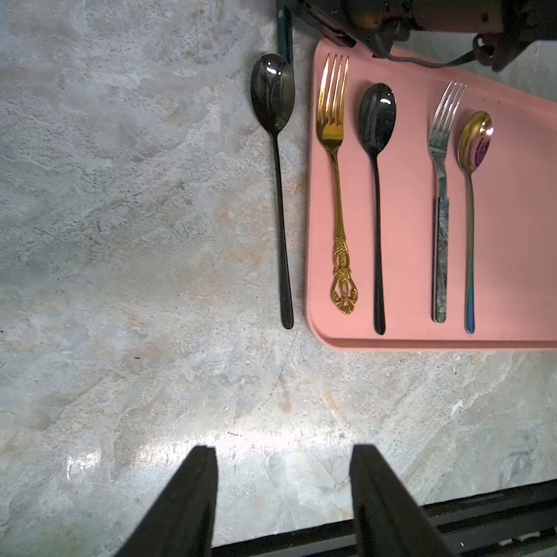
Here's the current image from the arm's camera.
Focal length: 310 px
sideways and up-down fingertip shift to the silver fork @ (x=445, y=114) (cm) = right 16.9 and up 8.6
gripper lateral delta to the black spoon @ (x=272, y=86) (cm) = left 1.0
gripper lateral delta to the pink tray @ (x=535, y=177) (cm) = right 29.8
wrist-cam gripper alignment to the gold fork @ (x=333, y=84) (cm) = right 4.5 and up 11.0
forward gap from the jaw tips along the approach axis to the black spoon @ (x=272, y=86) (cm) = 23.7
